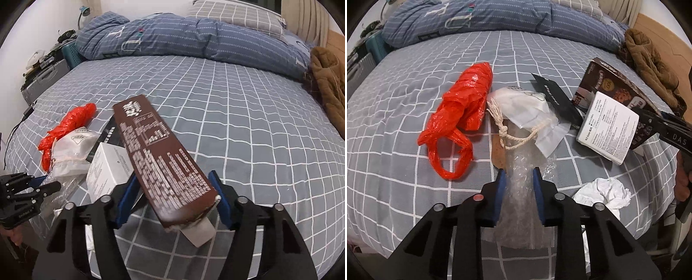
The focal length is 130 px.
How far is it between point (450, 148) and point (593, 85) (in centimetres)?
21.2

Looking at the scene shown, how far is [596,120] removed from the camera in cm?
13.7

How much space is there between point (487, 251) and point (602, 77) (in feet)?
0.81

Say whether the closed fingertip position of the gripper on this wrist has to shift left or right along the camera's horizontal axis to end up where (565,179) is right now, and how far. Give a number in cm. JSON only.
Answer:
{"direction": "right", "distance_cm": 5.4}

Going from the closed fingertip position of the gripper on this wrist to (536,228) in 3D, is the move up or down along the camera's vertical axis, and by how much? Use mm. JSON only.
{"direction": "down", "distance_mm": 45}

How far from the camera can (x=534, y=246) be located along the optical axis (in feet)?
0.31

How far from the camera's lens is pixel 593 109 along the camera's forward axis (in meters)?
0.14

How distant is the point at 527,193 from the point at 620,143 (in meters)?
0.12

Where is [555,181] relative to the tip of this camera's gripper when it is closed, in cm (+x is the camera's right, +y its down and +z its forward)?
(4.1, 0.9, 0.6)

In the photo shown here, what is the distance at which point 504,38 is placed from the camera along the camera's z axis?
41.3cm

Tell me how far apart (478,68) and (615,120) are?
194 millimetres

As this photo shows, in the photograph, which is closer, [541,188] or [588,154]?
[541,188]

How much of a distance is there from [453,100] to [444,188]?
0.319 ft

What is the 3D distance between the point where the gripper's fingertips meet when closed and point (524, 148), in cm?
2.9

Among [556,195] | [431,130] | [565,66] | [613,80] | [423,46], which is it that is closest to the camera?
[556,195]

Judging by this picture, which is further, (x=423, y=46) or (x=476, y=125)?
(x=423, y=46)

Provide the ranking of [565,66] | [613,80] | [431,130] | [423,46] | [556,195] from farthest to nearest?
[423,46] → [565,66] → [613,80] → [431,130] → [556,195]

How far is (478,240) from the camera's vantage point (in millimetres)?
47

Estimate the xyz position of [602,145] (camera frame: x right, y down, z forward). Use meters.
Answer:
(0.100, 0.004, 0.136)

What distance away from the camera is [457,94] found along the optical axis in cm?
13.2

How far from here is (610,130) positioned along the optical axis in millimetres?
131

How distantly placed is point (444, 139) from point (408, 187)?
79 millimetres

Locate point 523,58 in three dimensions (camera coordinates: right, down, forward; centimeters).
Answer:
(1.3, -21.0, 29.0)

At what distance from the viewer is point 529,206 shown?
0.11 meters

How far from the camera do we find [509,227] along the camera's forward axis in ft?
0.33

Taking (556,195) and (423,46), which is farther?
(423,46)

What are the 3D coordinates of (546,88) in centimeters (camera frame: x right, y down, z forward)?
(4.9, -9.1, 21.3)
